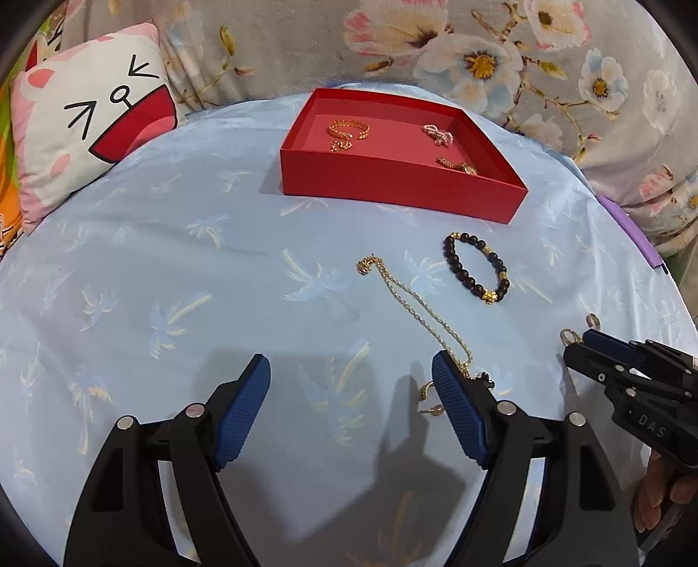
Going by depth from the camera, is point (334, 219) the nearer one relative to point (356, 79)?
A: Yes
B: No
A
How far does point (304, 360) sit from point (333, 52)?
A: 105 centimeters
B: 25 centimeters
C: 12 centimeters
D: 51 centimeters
D
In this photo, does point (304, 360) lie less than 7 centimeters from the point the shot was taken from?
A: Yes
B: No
B
